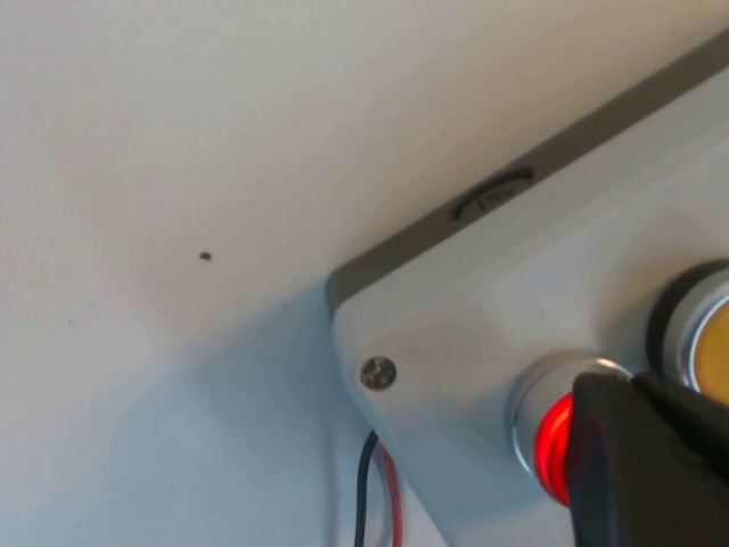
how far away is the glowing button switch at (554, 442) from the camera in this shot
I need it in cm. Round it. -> 14 centimetres
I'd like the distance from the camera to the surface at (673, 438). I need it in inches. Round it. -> 4 inches
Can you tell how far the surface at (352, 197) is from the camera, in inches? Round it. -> 8 inches
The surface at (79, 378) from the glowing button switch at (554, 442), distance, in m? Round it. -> 0.14 metres
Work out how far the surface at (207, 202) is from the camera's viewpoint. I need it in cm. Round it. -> 20 centimetres
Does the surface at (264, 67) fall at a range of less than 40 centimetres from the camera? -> Yep
